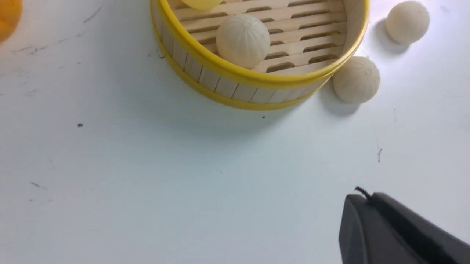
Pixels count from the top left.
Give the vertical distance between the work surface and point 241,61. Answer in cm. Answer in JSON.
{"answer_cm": 5.0}
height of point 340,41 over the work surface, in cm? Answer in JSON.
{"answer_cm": 3.6}
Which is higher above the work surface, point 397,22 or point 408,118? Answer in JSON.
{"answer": "point 397,22"}
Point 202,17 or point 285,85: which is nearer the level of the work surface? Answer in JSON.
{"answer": "point 202,17"}
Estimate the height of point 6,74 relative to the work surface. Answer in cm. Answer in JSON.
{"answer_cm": 0.0}
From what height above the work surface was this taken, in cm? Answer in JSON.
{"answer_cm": 31.0}
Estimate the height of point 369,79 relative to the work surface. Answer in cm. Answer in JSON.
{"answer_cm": 3.8}
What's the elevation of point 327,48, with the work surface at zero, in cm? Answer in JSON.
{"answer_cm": 3.1}
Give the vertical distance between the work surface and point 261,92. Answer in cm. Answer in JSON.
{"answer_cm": 4.1}
